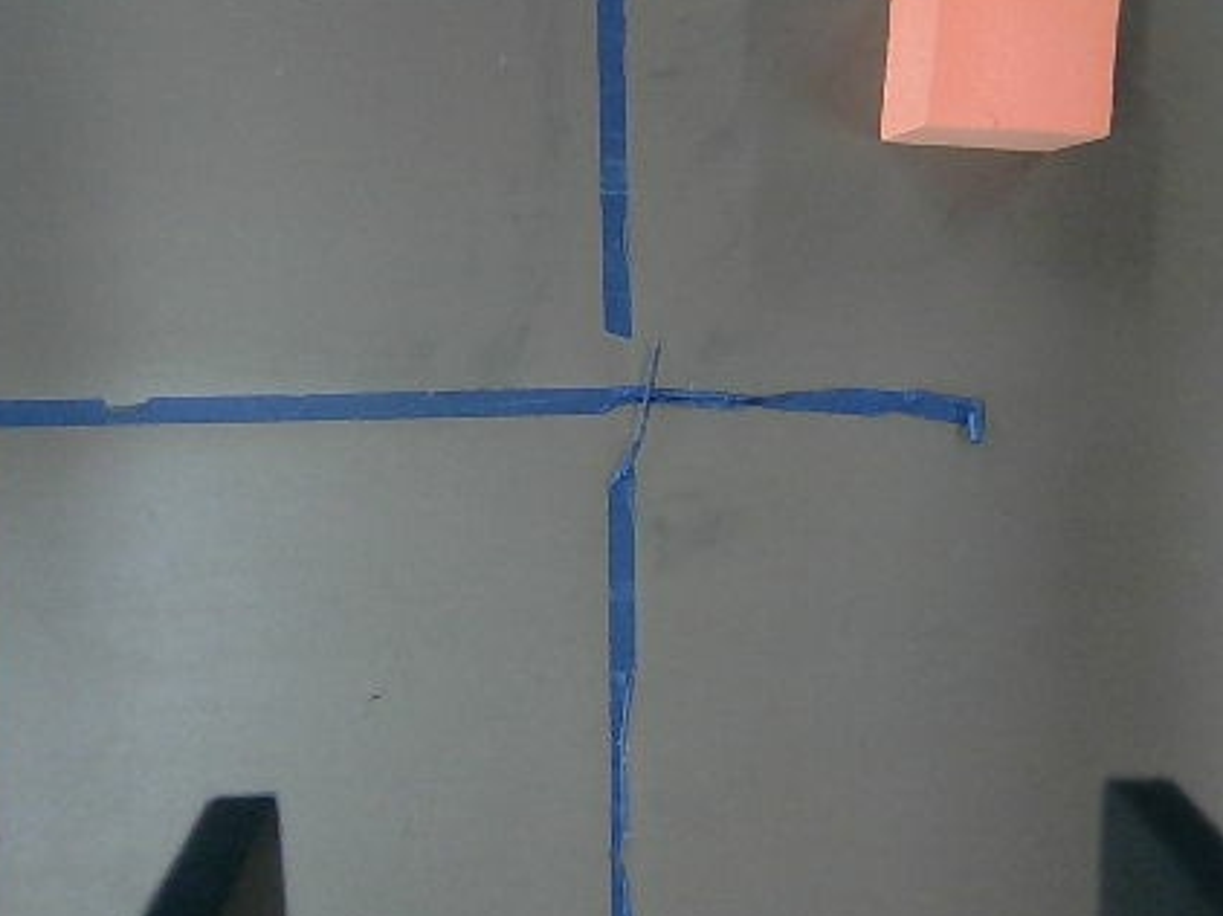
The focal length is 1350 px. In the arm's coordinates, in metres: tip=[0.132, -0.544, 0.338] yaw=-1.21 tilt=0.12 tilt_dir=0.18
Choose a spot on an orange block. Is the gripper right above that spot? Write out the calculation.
Orange block: at (1004, 27)
Where the gripper would land: (605, 503)
Gap right in the picture ≈ 0.130 m
Gap up in the picture ≈ 0.156 m
Picture right, in the arm's axes = (cos(yaw), sin(yaw)) = (cos(-1.21), sin(-1.21)) = (0.353, -0.936)
Picture up, in the arm's axes = (-sin(yaw), cos(yaw)) = (0.936, 0.353)
Move = gap right × picture right + gap up × picture up = 0.130 × (0.353, -0.936) + 0.156 × (0.936, 0.353) = (0.192, -0.067) m
New position = tip + move = (0.132, -0.544) + (0.192, -0.067) = (0.324, -0.611) m
Length of the move = √(0.192² + (-0.067)²) = 0.203 m
Lined up (within 0.02 m)? 0.203 ≥ 0.02, so no
